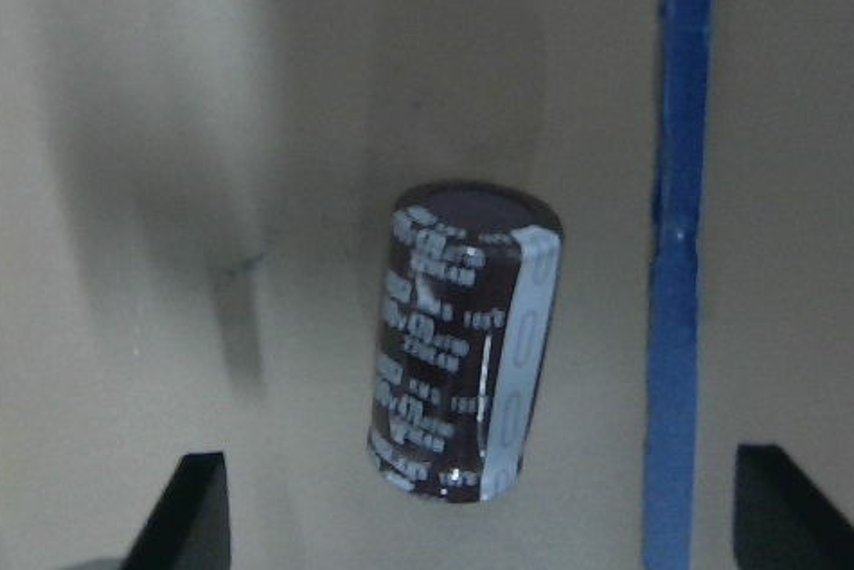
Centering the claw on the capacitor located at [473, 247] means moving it 0 cm to the left and 5 cm up.
